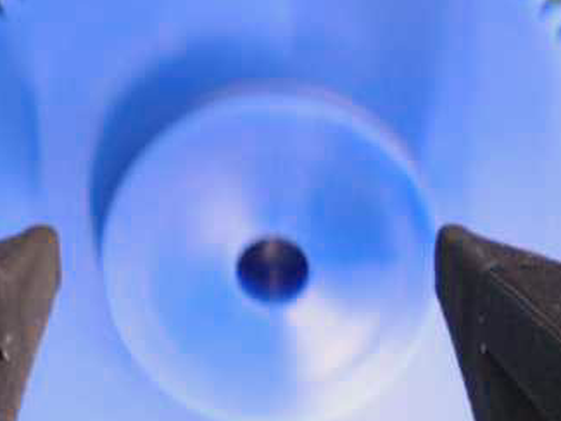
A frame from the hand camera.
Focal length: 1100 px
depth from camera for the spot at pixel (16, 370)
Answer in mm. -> 148
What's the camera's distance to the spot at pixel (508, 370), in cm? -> 13.0
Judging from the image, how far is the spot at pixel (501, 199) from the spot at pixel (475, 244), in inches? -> 2.1
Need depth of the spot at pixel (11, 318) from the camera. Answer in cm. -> 14.4
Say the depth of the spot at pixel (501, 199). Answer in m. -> 0.198
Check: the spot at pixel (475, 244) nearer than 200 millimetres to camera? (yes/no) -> Yes.
